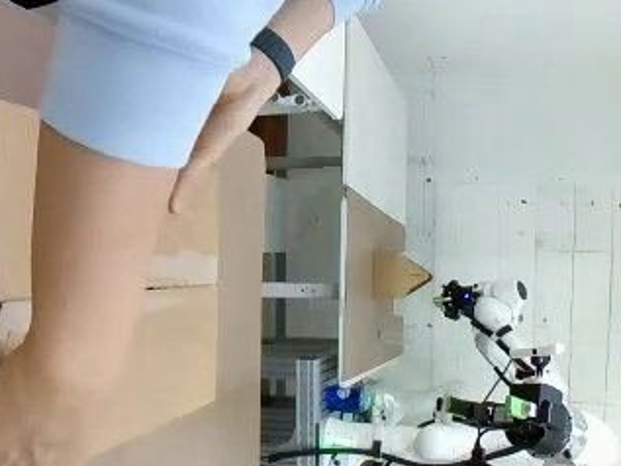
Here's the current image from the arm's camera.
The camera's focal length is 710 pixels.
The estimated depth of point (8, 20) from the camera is 0.57 metres.
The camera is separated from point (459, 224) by 3.46 metres.
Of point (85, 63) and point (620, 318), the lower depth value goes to point (85, 63).
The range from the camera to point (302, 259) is 2.83 metres.
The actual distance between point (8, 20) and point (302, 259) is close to 2.29 metres.
